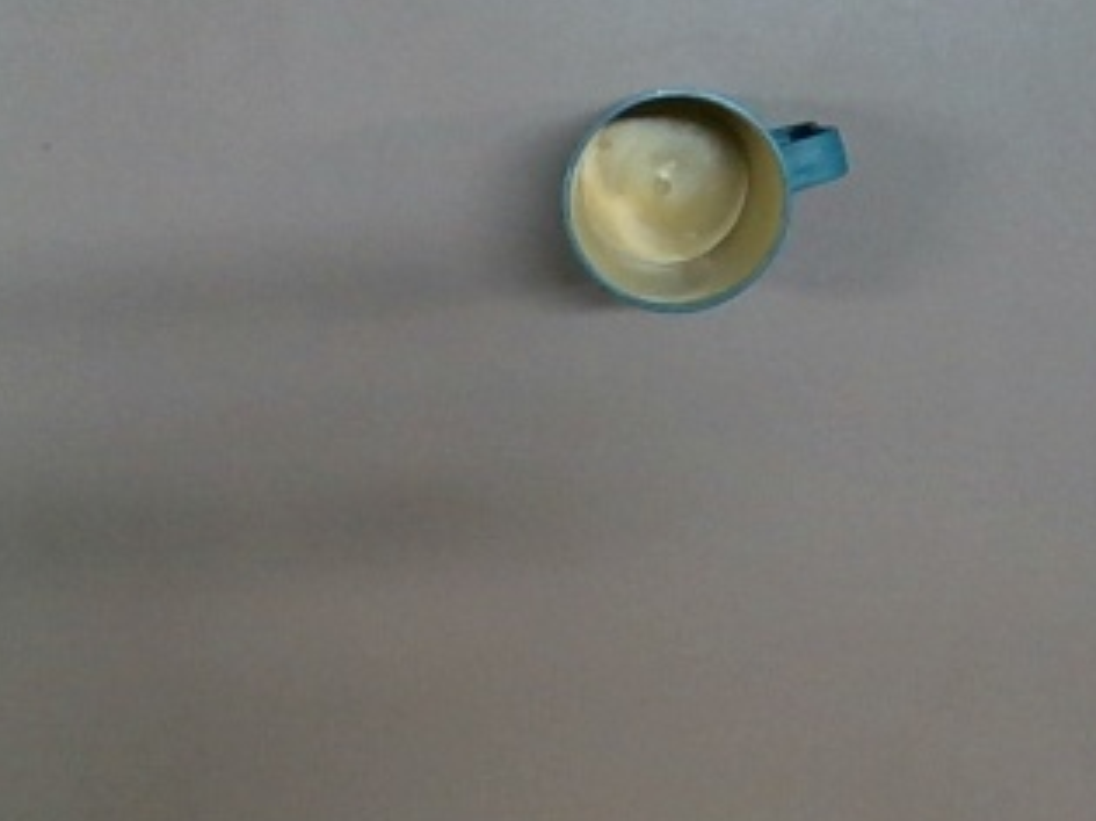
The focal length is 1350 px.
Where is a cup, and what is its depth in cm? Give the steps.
Location: (680, 182)
Edges: (603, 287), (750, 114)
Span in pixels = sqrt((750 - 603)^2 + (287 - 114)^2) = 227 px
True span ≈ 9.2 cm
Depth = focal length * true span / span in pixels = 1350 * 9.2 / 227 = 54.7 cm
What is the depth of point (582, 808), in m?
0.660
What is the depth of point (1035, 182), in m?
0.578
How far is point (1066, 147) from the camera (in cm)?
57.4
